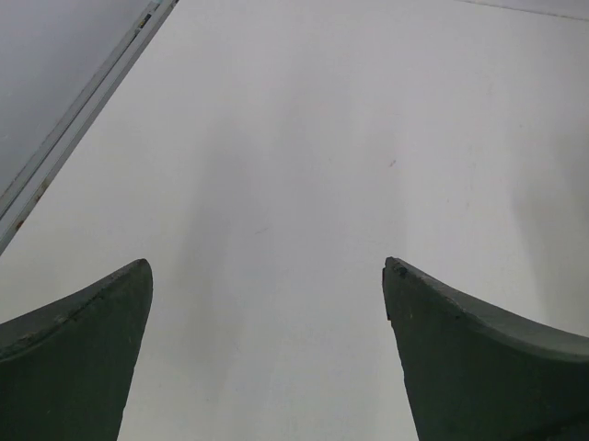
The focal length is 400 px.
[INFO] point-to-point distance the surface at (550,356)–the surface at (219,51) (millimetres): 370
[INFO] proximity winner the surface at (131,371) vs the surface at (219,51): surface at (131,371)
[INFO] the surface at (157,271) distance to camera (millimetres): 247
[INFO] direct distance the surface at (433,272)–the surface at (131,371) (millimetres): 199
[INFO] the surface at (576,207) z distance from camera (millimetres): 297
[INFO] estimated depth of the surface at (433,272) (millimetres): 261
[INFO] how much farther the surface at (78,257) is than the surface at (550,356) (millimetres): 182
